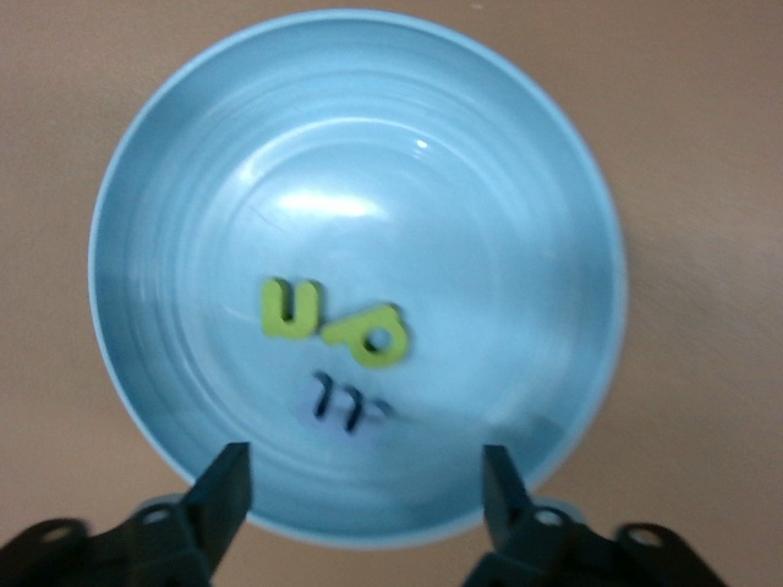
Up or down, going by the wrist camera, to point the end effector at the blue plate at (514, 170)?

That's a move up.

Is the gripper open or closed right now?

Open

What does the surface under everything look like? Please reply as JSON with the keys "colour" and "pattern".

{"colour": "tan brown", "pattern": "plain"}

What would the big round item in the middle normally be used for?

Serving or holding food

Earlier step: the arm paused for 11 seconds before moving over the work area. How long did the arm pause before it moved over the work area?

The arm paused for 11 seconds.

